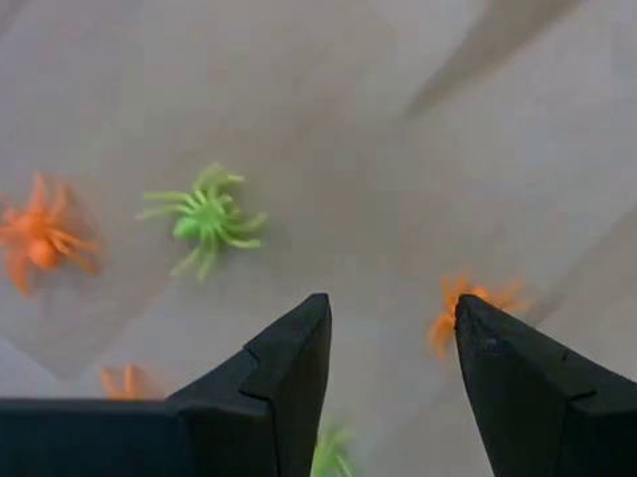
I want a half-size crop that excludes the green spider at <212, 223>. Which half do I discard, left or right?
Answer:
left
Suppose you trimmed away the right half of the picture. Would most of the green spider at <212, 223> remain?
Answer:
yes
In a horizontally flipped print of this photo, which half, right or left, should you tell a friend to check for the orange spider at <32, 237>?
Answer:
right
